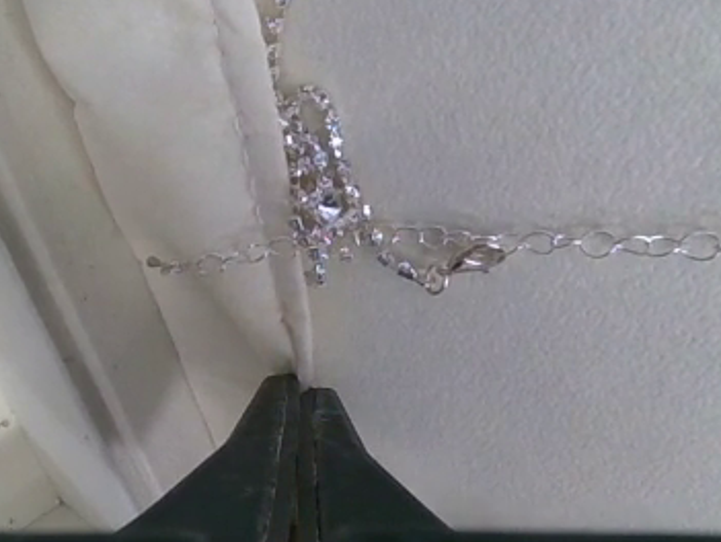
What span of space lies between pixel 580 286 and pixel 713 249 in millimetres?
18

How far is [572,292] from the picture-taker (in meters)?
0.114

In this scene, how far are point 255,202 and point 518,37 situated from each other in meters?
0.048

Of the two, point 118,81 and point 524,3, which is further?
point 118,81

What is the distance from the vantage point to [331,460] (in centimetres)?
10.1

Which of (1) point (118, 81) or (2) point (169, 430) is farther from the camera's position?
(2) point (169, 430)

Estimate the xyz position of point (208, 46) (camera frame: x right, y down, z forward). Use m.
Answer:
(-0.022, -0.032, 0.115)

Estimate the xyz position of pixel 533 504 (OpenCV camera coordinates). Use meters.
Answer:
(0.030, 0.040, 0.139)

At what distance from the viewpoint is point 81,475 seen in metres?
0.181

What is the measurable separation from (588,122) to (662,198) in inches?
0.52

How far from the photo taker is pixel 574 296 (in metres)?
0.114

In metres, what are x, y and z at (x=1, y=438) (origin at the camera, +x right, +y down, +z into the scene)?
(-0.088, 0.041, 0.191)

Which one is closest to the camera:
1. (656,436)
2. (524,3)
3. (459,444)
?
(524,3)

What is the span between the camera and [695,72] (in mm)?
93

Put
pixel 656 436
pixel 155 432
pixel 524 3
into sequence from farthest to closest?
pixel 155 432
pixel 656 436
pixel 524 3

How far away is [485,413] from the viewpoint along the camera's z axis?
133mm

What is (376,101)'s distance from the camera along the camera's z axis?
112 millimetres

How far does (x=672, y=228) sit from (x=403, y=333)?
0.046 metres

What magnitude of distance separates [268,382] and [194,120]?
0.048 meters

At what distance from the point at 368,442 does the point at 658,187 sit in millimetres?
74

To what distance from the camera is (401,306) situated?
0.423 ft

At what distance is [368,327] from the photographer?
134 millimetres

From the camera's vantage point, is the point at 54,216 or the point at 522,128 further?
the point at 54,216
